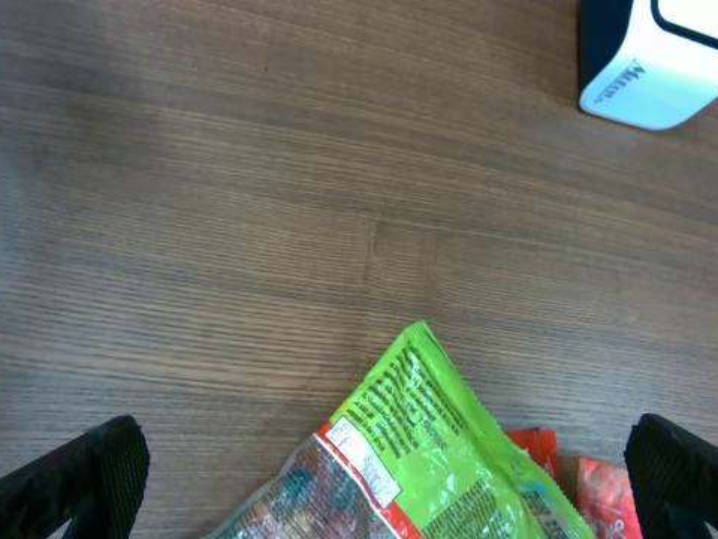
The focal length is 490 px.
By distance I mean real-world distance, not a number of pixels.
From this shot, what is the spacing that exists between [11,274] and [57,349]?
0.039 m

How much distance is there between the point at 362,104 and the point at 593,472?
0.808 ft

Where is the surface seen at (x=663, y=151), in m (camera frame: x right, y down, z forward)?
(0.225, -0.087, 0.342)

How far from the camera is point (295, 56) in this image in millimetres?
283

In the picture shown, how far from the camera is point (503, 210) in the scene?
29.7cm

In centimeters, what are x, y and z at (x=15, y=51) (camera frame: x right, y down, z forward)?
(-16.6, -10.6, 24.6)

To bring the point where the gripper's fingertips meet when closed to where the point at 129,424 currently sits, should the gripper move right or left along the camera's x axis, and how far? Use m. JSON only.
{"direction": "left", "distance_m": 0.048}

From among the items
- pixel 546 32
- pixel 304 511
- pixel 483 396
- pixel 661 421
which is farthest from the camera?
pixel 546 32

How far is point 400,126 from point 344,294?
0.108 meters

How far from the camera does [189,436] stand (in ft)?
0.749

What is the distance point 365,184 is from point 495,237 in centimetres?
8.6

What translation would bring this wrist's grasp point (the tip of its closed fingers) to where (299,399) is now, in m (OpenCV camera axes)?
(-0.034, 0.030, 0.149)

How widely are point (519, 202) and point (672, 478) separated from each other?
242 millimetres

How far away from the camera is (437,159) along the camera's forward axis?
0.960 ft

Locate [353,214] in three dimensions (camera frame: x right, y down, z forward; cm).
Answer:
(-0.2, -3.0, 27.1)

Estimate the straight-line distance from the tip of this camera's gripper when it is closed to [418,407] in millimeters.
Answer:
140

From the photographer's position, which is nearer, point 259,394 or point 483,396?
point 259,394

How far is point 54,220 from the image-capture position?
0.234 metres

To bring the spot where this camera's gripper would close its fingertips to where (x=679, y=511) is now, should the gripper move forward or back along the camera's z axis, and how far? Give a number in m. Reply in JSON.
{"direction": "back", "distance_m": 0.018}

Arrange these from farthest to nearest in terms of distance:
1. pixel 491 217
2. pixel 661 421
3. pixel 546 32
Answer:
pixel 546 32, pixel 491 217, pixel 661 421

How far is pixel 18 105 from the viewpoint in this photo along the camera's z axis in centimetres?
24.1

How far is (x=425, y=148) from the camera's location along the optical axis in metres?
0.292

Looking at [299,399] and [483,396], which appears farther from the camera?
[483,396]

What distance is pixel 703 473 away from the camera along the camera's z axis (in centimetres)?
7.0

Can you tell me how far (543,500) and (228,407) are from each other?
0.523ft

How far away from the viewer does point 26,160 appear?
0.236 meters

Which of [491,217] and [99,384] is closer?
[99,384]
